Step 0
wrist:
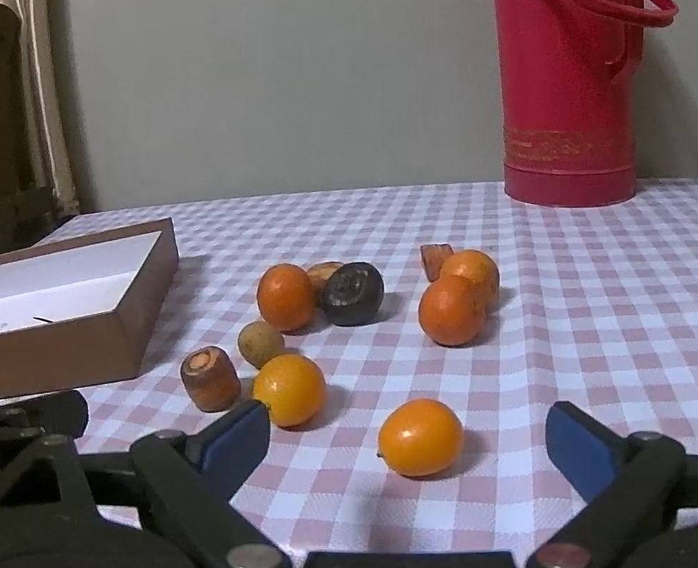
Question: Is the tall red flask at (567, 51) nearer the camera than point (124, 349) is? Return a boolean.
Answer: False

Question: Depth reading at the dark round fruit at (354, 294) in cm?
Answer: Around 31.6 cm

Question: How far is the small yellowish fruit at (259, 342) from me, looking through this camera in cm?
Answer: Around 27.8 cm

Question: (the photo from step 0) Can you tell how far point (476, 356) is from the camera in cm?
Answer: Around 26.9 cm

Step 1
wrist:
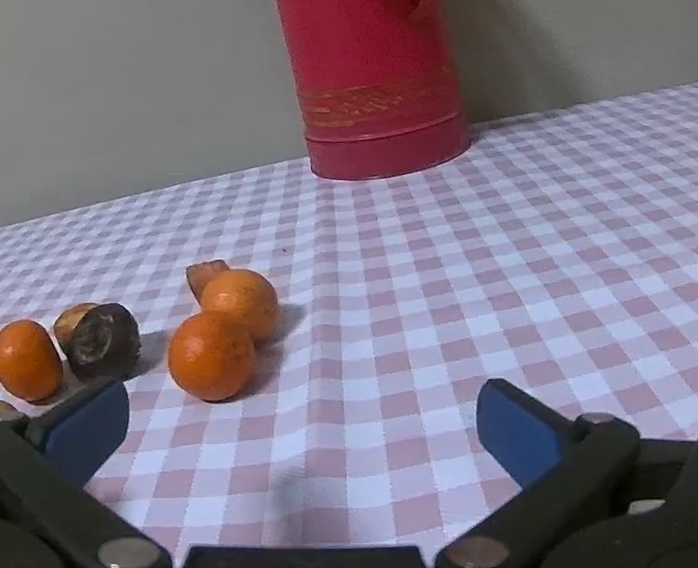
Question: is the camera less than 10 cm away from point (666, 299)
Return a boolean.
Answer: False

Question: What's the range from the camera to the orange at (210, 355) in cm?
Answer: Around 23.4 cm

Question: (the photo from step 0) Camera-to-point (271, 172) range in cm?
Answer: Around 71.4 cm

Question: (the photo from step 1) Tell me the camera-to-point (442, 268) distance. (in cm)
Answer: Around 31.9 cm

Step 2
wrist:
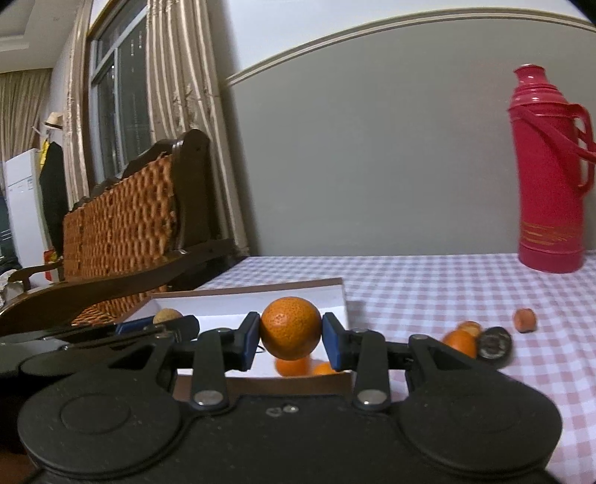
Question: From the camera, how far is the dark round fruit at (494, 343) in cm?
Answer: Around 19.3 cm

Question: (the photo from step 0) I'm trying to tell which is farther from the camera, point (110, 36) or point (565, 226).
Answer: Point (110, 36)

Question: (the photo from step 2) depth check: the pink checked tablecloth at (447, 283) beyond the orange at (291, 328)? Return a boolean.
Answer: True

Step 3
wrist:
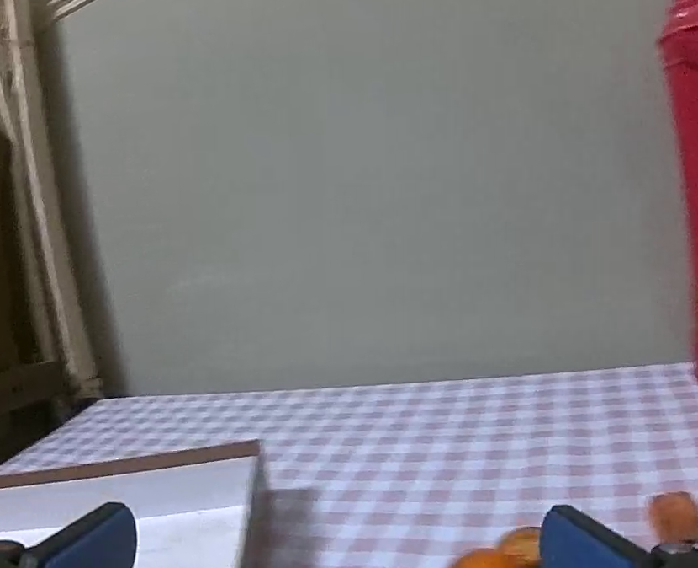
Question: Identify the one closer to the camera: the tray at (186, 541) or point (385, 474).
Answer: The tray at (186, 541)

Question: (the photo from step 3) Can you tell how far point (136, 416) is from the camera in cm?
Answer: Around 64.1 cm

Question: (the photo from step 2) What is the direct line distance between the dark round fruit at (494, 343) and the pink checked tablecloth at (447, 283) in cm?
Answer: Around 20.5 cm

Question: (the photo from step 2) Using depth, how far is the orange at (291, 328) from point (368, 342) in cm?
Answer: Around 4.7 cm

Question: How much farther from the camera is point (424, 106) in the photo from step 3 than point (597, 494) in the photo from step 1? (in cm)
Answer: 51.8 cm

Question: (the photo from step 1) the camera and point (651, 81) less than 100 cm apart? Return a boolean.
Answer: True

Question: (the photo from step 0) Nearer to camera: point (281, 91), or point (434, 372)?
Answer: Point (434, 372)

